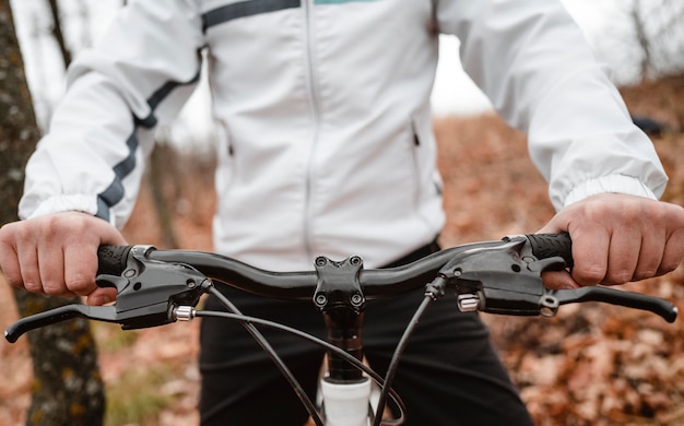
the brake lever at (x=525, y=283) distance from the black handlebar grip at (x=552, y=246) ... 2 inches
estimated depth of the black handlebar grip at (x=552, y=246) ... 28 inches
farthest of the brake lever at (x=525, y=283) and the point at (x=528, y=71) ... the point at (x=528, y=71)
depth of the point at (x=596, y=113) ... 32 inches
